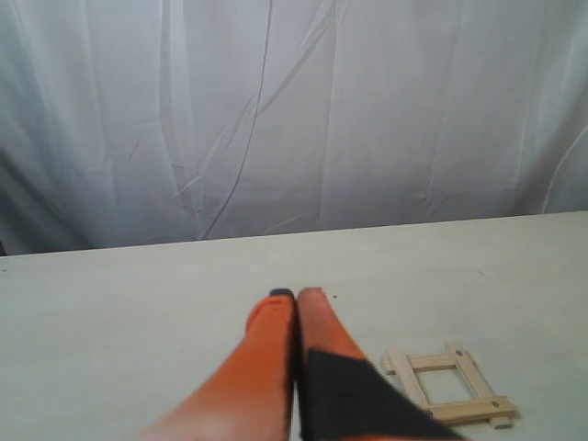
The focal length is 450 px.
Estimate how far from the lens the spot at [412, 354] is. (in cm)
55.1 cm.
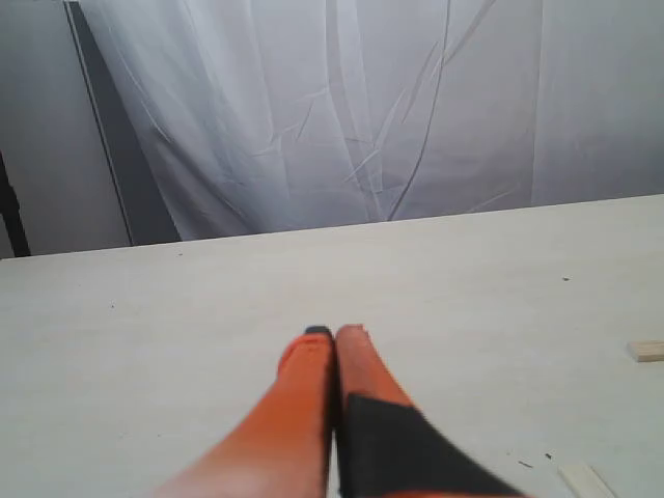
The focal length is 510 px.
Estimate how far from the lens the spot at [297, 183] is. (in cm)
87.0 cm.
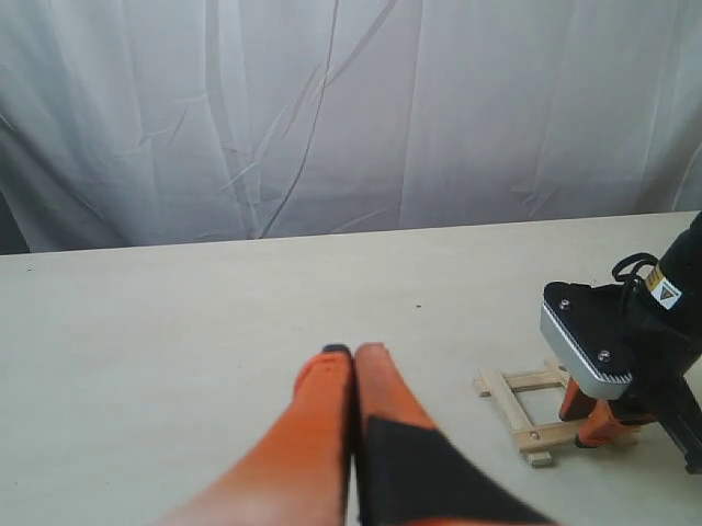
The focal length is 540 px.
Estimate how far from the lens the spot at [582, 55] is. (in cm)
88.1 cm.
